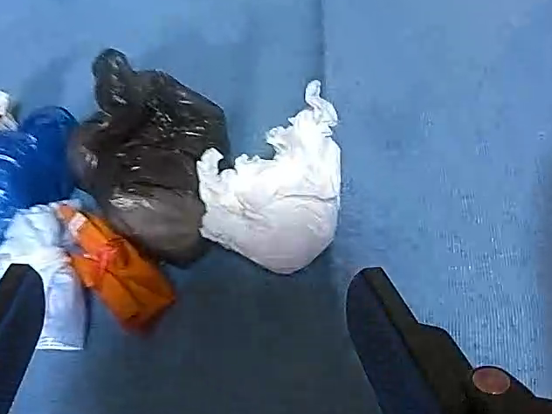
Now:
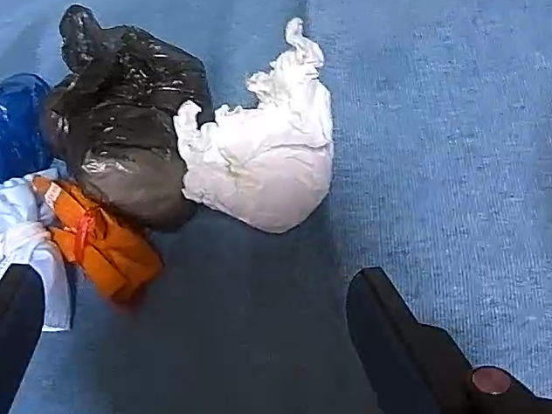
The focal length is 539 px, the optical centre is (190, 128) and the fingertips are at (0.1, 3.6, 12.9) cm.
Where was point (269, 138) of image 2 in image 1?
[282, 188]
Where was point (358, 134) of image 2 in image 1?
[364, 189]
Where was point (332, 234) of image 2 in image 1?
[334, 279]
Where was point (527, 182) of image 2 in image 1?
[518, 240]
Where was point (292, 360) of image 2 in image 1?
[291, 389]
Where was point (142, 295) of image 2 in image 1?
[155, 322]
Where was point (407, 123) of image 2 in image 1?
[410, 181]
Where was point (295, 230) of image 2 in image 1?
[301, 272]
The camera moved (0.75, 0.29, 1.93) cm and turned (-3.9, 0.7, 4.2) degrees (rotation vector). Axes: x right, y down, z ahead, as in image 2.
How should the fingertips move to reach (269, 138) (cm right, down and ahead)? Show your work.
Same point in image 1: (282, 188)
Lens distortion: too large to triangulate
Depth ≈ 19.3 cm
Right of the camera = (x - centre x) * depth / focal length = (269 - 190) * 19.3 / 539 = 2.8 cm
Down from the camera = (y - centre y) * depth / focal length = (138 - 128) * 19.3 / 539 = 0.4 cm
Offset = (right, down, depth) - fingertips = (2.8, 0.4, 19.3) - (0.1, 3.6, 12.9) = (2.7, -3.2, 6.4) cm
Would the fingertips close on that exact spot? no
